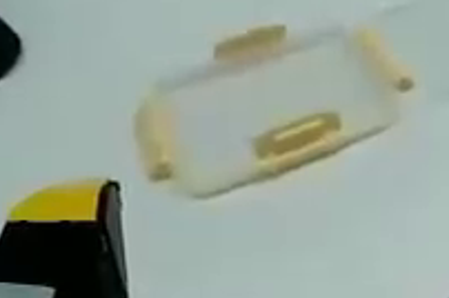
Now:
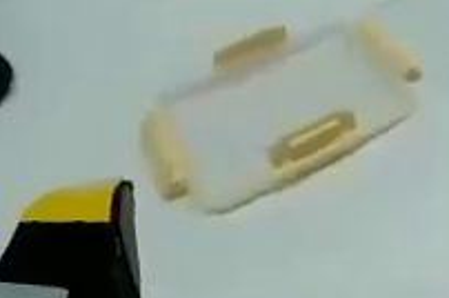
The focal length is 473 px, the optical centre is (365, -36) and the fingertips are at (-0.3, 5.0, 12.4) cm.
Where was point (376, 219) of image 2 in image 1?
[352, 218]
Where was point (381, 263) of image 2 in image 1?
[353, 261]
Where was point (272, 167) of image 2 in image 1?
[255, 158]
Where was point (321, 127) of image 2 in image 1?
[305, 125]
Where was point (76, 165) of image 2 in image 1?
[72, 145]
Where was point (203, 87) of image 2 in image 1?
[201, 77]
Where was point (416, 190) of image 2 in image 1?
[395, 195]
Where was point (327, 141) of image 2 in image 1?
[311, 139]
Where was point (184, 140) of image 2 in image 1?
[176, 128]
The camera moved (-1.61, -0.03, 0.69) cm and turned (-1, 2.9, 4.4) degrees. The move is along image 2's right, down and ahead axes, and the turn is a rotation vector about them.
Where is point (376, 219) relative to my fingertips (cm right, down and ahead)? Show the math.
Same point in image 1: (352, 218)
Lens distortion: large, but it mostly cancels out here
Corrected for the turn = (352, 218) rotated by (1, -2.9, -4.4) degrees = (347, 209)
Disparity in x = 347 − 376 = -29 px
Pixels from centre = 347 − 365 = -18 px
Depth = (focal length × move right − pixels from centre × move ahead) ÷ disparity = (473 × (-1.61) − (-18) × 0.69) ÷ (-29) = (-761.53 − (-12.42)) ÷ (-29) = -749.11 ÷ (-29) = 25.8 cm
Right of the camera ≈ 0.7 cm
Down from the camera ≈ 15.5 cm
Offset = (right, down, depth) − fingertips = (0.7, 15.5, 25.8) − (-0.3, 5.0, 12.4) = (1.0, 10.5, 13.4) cm
If I closed now, would that point be between the fingertips? no
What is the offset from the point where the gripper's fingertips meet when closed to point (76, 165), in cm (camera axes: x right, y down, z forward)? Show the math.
Same point in image 1: (72, 145)
Lens distortion: large, but it mostly cancels out here
Corrected for the turn = (72, 145) rotated by (1, -2.9, -4.4) degrees = (55, 165)
Disparity in x = 55 − 76 = -21 px
Pixels from centre = 55 − 365 = -310 px
Depth = (focal length × move right − pixels from centre × move ahead) ÷ disparity = (473 × (-1.61) − (-310) × 0.69) ÷ (-21) = (-761.53 − (-213.9)) ÷ (-21) = -547.63 ÷ (-21) = 26.1 cm
Right of the camera ≈ -20.0 cm
Down from the camera ≈ 14.0 cm
Offset = (right, down, depth) − fingertips = (-20.0, 14.0, 26.1) − (-0.3, 5.0, 12.4) = (-19.7, 9.0, 13.7) cm
If I closed now, would that point be between the fingertips? no
